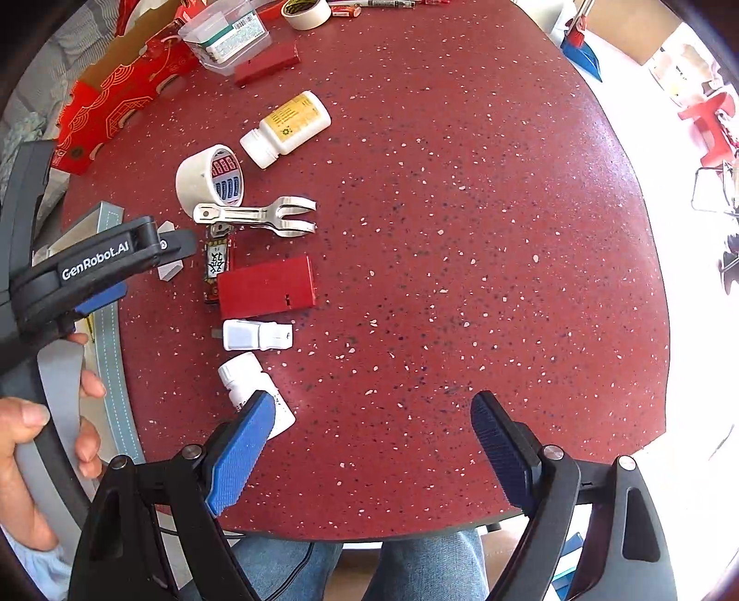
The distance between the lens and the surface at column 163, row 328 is 0.205 metres.
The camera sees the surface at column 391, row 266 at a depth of 0.185 metres.
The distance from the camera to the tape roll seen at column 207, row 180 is 0.146 metres.
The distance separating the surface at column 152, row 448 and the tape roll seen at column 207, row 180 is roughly 0.270 metres.
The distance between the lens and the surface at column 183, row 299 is 0.202 metres.
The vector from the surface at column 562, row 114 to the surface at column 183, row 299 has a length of 0.374 metres.
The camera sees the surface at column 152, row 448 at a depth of 0.211 metres.
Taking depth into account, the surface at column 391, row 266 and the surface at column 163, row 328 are 0.205 metres apart.
